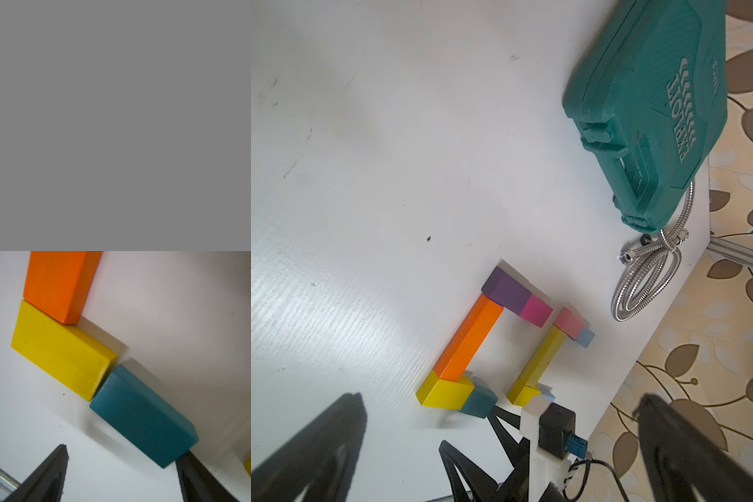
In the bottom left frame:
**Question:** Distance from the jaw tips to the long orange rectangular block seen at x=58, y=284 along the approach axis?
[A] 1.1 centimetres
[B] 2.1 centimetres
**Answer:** [B]

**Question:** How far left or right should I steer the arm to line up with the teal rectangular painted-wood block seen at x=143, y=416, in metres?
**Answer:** 0.013 metres right

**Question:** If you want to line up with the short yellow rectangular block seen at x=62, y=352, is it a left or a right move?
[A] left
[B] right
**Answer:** [A]

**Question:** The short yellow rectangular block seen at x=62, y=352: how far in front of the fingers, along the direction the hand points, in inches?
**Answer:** 0.6 inches

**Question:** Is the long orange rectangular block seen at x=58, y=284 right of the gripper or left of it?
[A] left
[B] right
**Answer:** [A]

